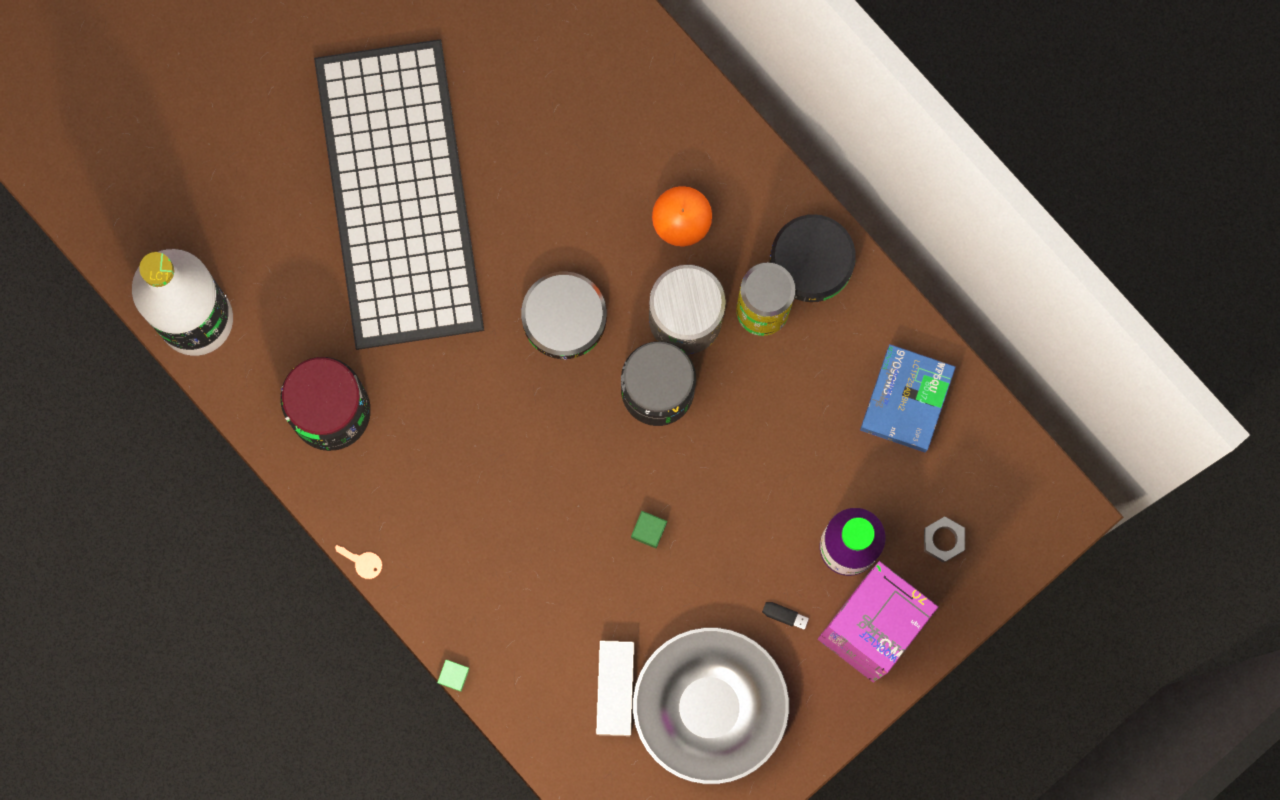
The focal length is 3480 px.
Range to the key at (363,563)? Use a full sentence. Measured from the camera, the key at (363,563) is 11.4 feet away.
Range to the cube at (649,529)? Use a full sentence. Measured from the camera, the cube at (649,529) is 11.3 feet away.
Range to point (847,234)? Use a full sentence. Measured from the camera, point (847,234) is 11.4 feet away.
